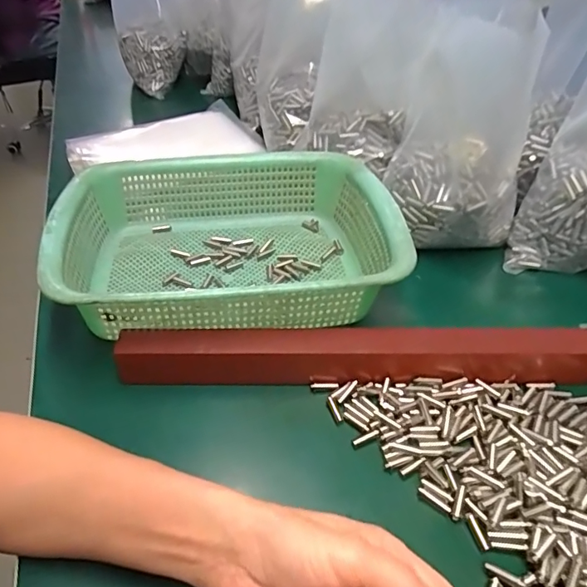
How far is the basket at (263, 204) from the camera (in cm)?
44.9
